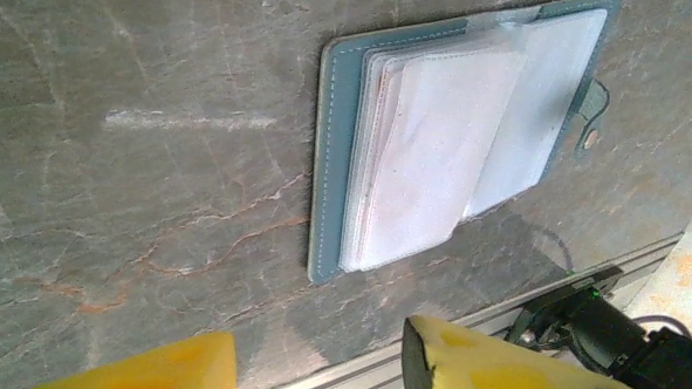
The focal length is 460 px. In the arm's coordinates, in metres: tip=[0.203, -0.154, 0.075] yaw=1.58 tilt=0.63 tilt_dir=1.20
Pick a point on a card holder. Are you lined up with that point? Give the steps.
Card holder: at (458, 137)
Where the gripper would land if it went straight down: (193, 172)
Gap right in the picture ≈ 0.091 m
Gap up in the picture ≈ -0.011 m, after correcting for the viewing angle (in raw pixels, the point is above the landing spot)
Picture right, in the arm's axes = (cos(yaw), sin(yaw)) = (cos(1.58), sin(1.58)) = (-0.009, 1.000)
Picture up, in the arm's axes = (-sin(yaw), cos(yaw)) = (-1.000, -0.009)
Move = gap right × picture right + gap up × picture up = 0.091 × (-0.009, 1.000) + (-0.011) × (-1.000, -0.009) = (0.010, 0.091) m
Target = tip + move = (0.203, -0.154) + (0.010, 0.091) = (0.213, -0.063) m
Length of the move = √(0.010² + 0.091²) = 0.092 m
Lined up (within 0.02 m)? 0.092 ≥ 0.02, so no
